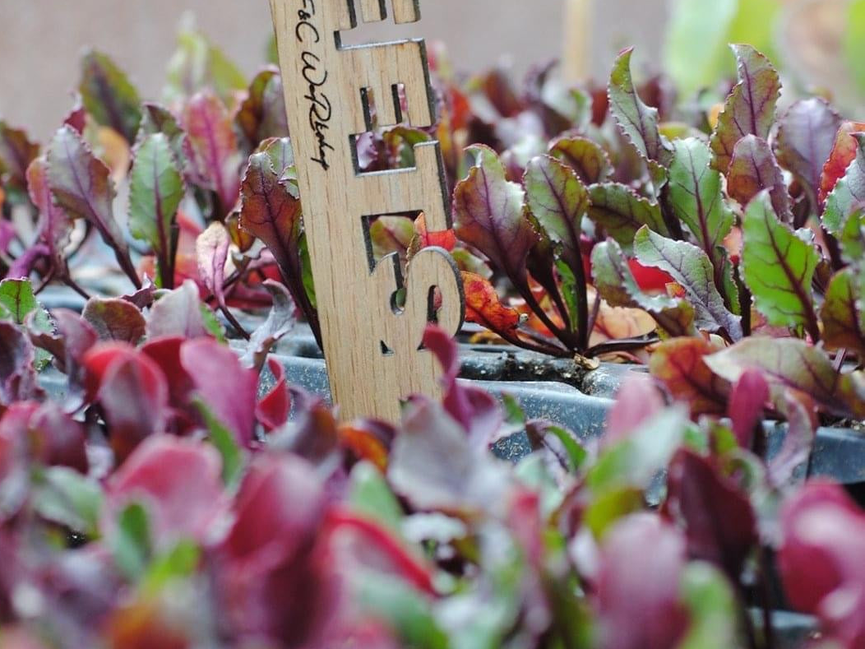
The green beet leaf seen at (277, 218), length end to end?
The longest side of the green beet leaf seen at (277, 218) is approximately 4.9 centimeters.
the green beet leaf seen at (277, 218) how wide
The real-world width of the green beet leaf seen at (277, 218) is close to 1.5 centimeters.
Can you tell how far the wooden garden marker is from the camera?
The wooden garden marker sits 47.5 centimeters from the camera.
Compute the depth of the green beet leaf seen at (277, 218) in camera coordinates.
The range from the camera to the green beet leaf seen at (277, 218) is 50.4 centimeters.
